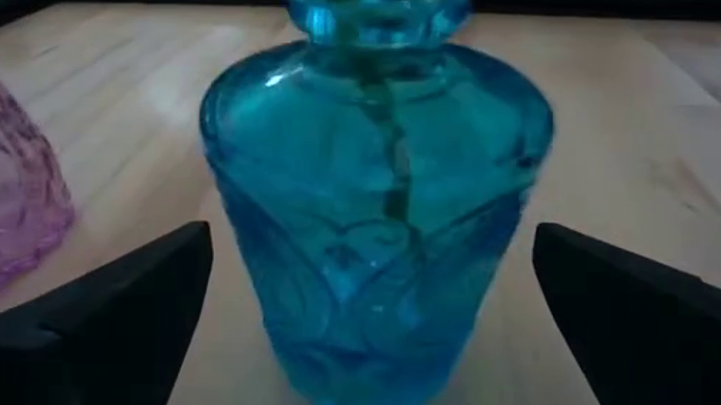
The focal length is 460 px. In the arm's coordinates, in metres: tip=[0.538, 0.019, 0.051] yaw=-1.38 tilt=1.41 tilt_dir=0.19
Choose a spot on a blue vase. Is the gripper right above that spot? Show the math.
Blue vase: at (372, 193)
Spot straight below the gripper: (376, 362)
Error right in the picture ≈ -0.004 m
Error up in the picture ≈ -0.026 m (as if seen from straight overhead; perspective puts the point's pixel above the landing spot)
Picture right, in the arm's axes = (cos(yaw), sin(yaw)) = (cos(-1.38), sin(-1.38)) = (0.190, -0.982)
Picture up, in the arm's axes = (-sin(yaw), cos(yaw)) = (0.982, 0.190)
Move = error right × picture right + error up × picture up = -0.004 × (0.190, -0.982) + (-0.026) × (0.982, 0.190) = (-0.026, -0.001) m
Goal = tip + move = (0.538, 0.019) + (-0.026, -0.001) = (0.512, 0.018) m
Distance to move = √((-0.026)² + (-0.001)²) = 0.026 m
Lined up (within 0.02 m)? 0.026 ≥ 0.02, so no
